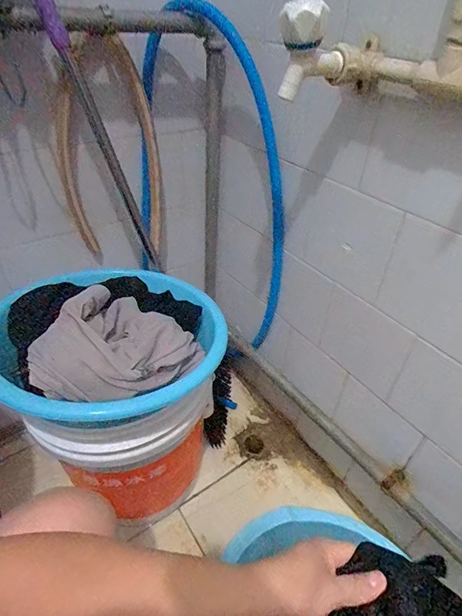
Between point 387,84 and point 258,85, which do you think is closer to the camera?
point 387,84

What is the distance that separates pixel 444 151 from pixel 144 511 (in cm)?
72.2

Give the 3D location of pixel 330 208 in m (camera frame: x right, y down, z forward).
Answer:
(0.153, -0.153, 0.564)

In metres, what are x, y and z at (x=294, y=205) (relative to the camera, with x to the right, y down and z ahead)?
(0.106, -0.171, 0.612)

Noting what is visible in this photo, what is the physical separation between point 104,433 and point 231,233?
0.501 m

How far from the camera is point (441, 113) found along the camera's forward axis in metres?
0.381

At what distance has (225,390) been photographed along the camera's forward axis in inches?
38.10

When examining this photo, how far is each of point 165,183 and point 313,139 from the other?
0.319m

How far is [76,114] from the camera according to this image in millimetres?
579

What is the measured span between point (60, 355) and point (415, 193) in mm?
457

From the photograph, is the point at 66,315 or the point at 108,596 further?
the point at 66,315

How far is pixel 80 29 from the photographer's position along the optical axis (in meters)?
0.492

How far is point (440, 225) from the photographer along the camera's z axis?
431 mm

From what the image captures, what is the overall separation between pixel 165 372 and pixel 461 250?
379 millimetres

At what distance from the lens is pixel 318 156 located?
0.538m

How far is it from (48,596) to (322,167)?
22.16 inches

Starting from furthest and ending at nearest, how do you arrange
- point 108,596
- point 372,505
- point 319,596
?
point 372,505 → point 319,596 → point 108,596

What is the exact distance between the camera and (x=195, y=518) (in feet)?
2.513

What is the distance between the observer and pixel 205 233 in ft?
2.731

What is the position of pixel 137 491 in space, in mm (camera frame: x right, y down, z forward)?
(-158, 310, 623)

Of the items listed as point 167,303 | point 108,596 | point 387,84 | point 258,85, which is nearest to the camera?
point 108,596

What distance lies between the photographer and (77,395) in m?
0.418

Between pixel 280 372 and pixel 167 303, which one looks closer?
pixel 167 303
